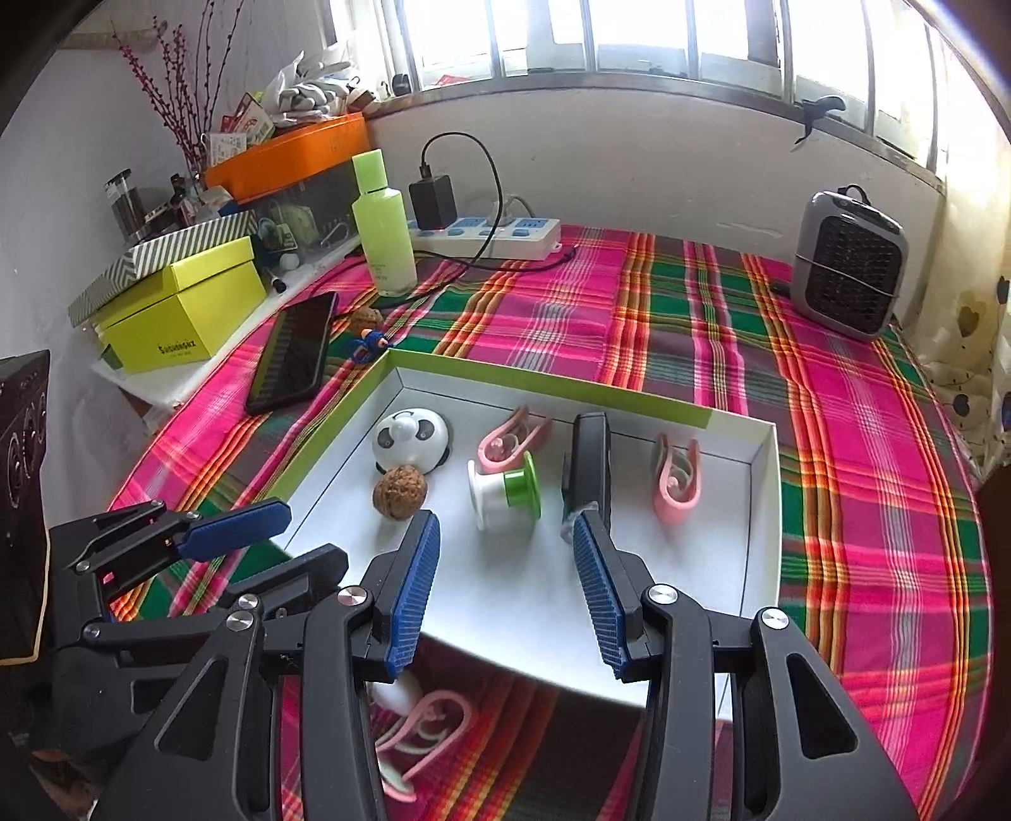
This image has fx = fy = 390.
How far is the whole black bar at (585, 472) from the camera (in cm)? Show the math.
Real span ≈ 2.2 cm
Edges: (564, 472), (610, 472)
Span in pixels = 610 - 564 = 46 px
Distance = focal length · real span / span in pixels = 390 · 2.2 / 46 = 18.7 cm
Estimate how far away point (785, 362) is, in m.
0.247
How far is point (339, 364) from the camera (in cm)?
30.4
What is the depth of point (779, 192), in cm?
36.0
